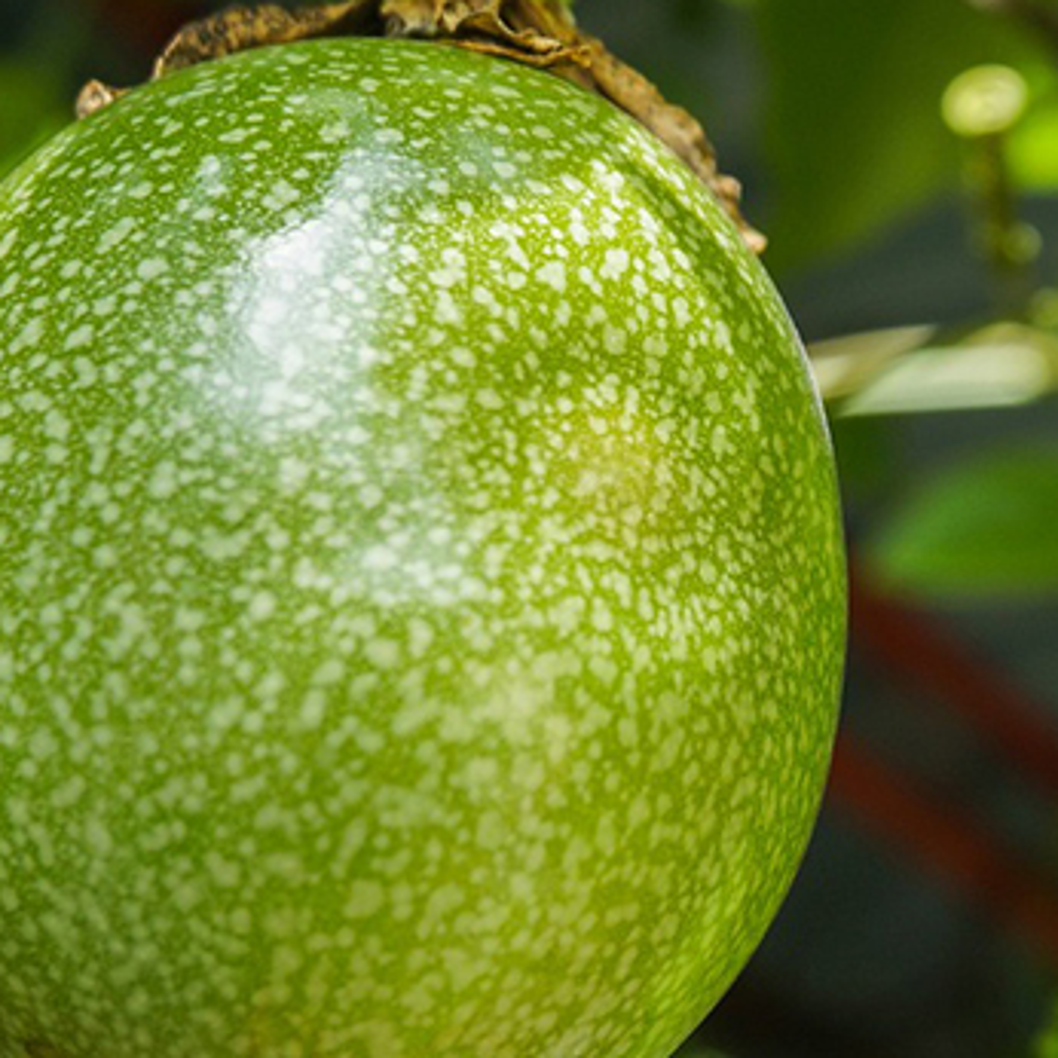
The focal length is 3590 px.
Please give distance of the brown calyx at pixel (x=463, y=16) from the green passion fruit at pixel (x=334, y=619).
50 millimetres or so.

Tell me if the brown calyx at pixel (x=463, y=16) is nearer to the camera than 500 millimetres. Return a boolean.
True

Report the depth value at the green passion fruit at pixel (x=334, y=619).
Depth: 197 millimetres.

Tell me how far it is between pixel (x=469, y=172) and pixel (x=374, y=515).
Roughly 25 millimetres.

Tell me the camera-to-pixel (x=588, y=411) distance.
Roughly 207 millimetres.

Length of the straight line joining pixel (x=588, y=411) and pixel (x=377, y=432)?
About 13 millimetres.

